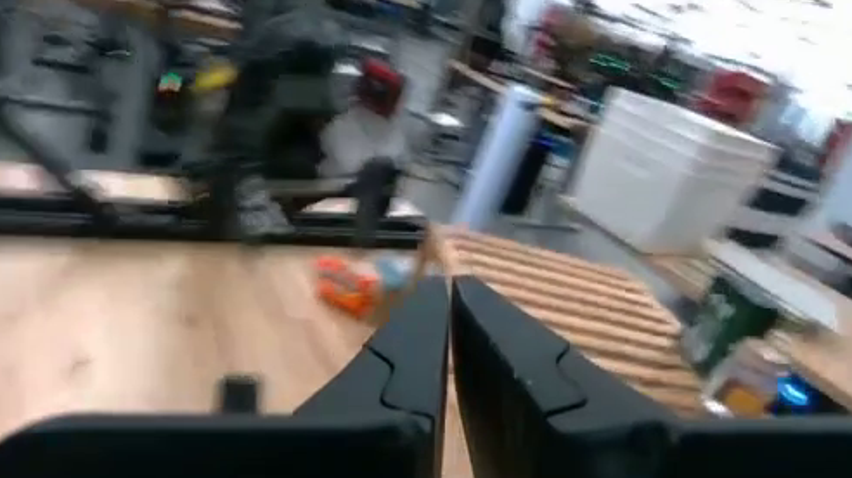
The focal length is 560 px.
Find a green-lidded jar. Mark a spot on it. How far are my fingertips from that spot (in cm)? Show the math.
Where the fingertips would meet: pixel (454, 300), depth ≈ 10.9 cm
Green-lidded jar: pixel (736, 317), depth ≈ 44.2 cm
Forward = object depth − fingertip depth = 44.2 − 10.9 = 33.3 cm
Right of the fingertips ≈ 25.6 cm
Down from the fingertips ≈ 7.1 cm
Distance = √(forward² + right² + down²) = √(33.3² + 25.6² + 7.1²) = 42.6 cm
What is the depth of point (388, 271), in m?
0.676
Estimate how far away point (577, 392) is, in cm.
6.1
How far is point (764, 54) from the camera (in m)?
3.968
